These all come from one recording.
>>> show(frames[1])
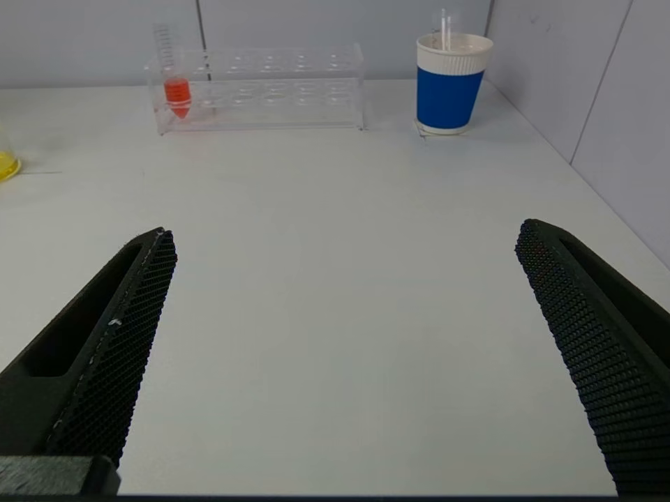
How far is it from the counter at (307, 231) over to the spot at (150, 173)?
Approximately 7.4 inches.
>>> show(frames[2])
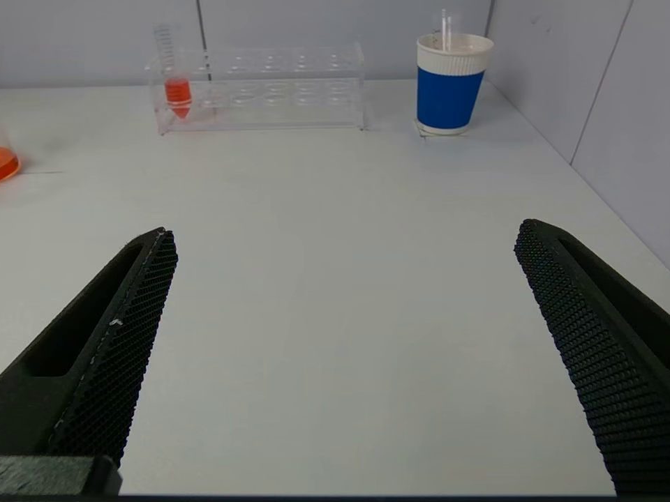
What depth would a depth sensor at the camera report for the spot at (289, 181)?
Approximately 17.0 inches.
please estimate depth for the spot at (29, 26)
Approximately 23.7 inches.
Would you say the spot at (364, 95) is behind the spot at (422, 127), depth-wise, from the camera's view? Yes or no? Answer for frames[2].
Yes.
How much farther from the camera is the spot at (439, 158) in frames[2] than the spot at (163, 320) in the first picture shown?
7.2 inches.
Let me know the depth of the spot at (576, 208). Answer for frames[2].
Approximately 15.8 inches.
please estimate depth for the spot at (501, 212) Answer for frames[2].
Approximately 15.5 inches.
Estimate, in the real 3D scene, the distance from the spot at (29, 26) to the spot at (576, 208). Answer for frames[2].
Approximately 28.1 inches.
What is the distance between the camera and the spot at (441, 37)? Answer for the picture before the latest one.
Approximately 19.8 inches.
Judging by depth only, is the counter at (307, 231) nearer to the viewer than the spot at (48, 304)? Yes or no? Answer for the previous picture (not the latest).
No.
